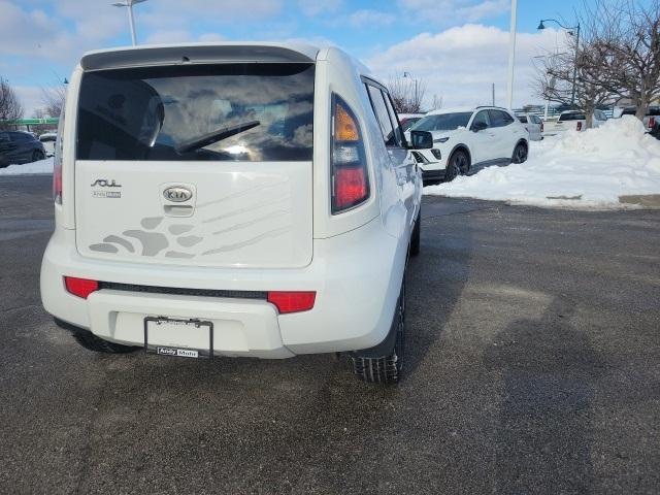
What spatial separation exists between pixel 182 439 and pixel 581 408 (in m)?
1.99

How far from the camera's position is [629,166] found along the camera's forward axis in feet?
36.7

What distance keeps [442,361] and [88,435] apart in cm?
200

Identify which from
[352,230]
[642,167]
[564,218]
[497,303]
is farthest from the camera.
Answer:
[642,167]

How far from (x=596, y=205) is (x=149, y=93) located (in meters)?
8.36

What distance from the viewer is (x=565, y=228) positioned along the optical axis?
271 inches

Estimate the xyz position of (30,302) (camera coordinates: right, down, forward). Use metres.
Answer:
(-2.63, 0.48, 4.26)

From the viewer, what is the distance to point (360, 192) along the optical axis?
2.21m

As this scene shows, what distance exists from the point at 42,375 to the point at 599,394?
3195 mm

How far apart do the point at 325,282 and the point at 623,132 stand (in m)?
13.6

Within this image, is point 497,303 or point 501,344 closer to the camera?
point 501,344

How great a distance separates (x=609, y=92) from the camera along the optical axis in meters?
15.7

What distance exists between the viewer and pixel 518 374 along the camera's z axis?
2.83 meters

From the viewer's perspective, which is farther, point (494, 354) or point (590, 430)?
point (494, 354)

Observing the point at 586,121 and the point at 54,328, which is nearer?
the point at 54,328

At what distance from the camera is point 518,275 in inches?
188

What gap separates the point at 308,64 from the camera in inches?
84.8

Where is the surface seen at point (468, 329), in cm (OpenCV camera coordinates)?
(100, 59, 351)

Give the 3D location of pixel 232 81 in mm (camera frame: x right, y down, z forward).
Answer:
(-436, -740, 2170)

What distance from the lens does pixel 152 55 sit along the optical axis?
2.21 metres

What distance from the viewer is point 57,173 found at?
245cm

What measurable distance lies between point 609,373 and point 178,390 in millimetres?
2482

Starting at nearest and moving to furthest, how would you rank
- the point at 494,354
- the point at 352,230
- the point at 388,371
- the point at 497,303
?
the point at 352,230
the point at 388,371
the point at 494,354
the point at 497,303
